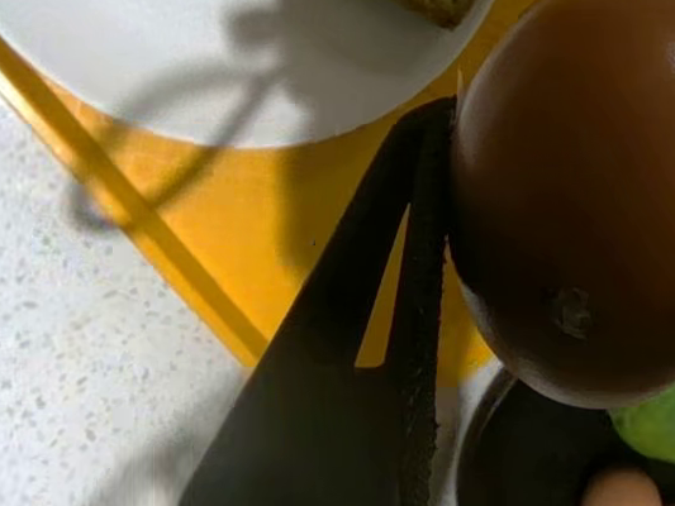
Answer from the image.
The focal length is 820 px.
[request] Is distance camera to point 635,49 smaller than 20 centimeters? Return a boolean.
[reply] true
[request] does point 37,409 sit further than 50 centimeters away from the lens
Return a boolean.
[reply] false
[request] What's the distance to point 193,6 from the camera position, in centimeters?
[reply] 31.0 centimeters
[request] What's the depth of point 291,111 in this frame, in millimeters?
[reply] 324 millimeters
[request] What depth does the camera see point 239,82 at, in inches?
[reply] 12.6 inches
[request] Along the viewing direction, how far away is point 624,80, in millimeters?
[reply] 85 millimeters
